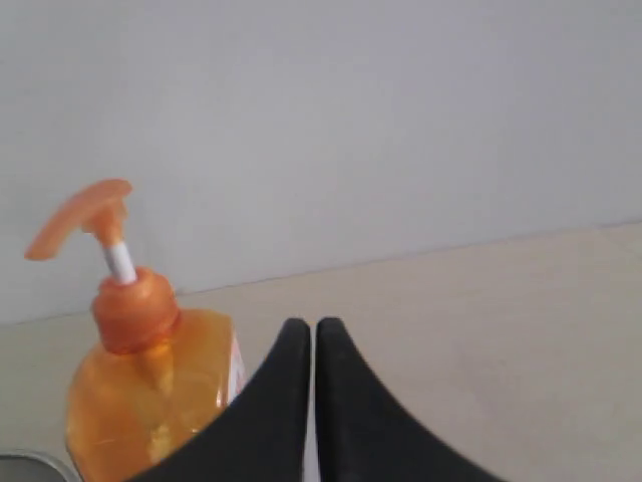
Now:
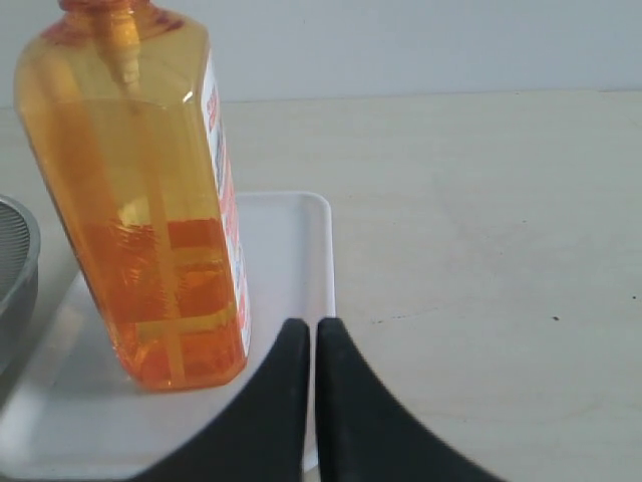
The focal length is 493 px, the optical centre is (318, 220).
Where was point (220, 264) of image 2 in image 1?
out of view
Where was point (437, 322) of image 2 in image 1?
out of view
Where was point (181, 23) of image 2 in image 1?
[207, 321]
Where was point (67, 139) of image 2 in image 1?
[113, 453]
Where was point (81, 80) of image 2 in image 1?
[124, 401]
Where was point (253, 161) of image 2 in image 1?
hidden
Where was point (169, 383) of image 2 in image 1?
out of view
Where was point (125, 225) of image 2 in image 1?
out of view
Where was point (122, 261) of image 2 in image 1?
out of view
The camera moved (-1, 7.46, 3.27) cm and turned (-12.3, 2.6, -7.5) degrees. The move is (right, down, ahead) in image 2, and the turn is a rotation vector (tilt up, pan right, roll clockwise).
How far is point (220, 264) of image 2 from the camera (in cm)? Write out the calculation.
In image 1: out of view, so can't triangulate
Depth: about 25.7 cm
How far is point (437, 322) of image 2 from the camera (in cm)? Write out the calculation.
In image 1: out of view, so can't triangulate
Depth: about 35.0 cm
